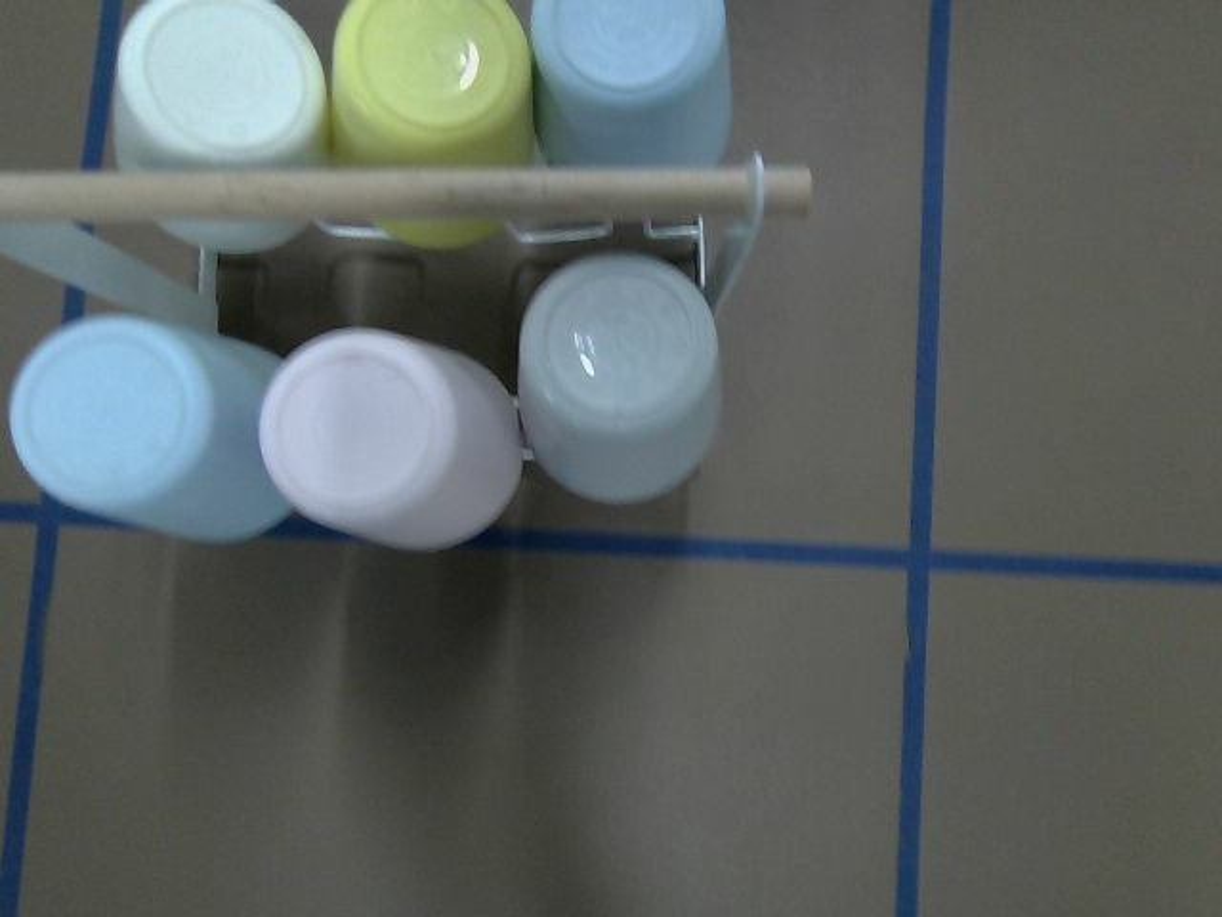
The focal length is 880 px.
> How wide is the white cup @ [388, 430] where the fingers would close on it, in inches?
2.3 in.
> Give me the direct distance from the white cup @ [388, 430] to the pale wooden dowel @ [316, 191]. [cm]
6.7 cm.
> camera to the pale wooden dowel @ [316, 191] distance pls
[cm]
23.7 cm.
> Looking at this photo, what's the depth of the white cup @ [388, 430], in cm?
24.8 cm.
